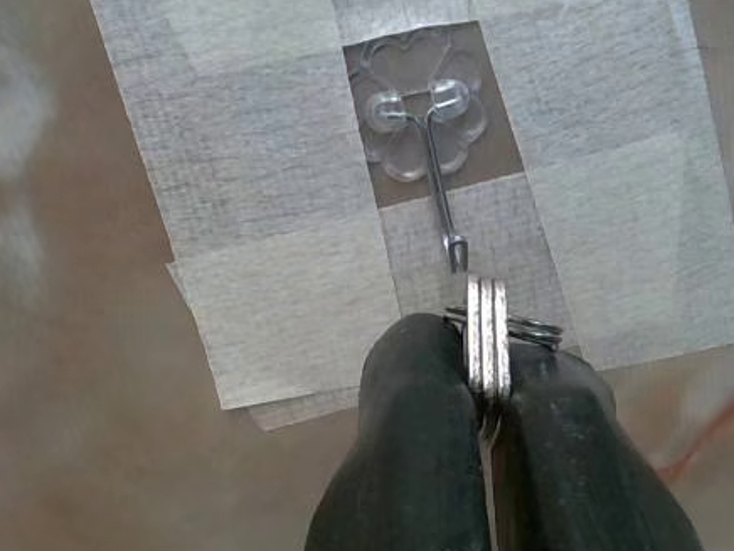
Q: Estimate, in the real 3D scene, the distance from the surface at [268, 442] to the surface at [120, 203]. I need it in inches. No need to be exact.
A: Somewhere around 2in.
Q: camera to the surface at [246, 206] distance pls
I need it in inches. No need to be exact.
A: It's roughly 5in from the lens.
Q: distance from camera to the surface at [120, 203] in inches? No need to be exact.
A: That's 5in.
Q: In terms of distance to the camera, which is greater: the surface at [117, 66] or the surface at [234, 476]?
A: the surface at [234, 476]
Q: Give me the depth of the surface at [268, 442]. I need it in inches. No need to be exact.
A: It's about 5in away.
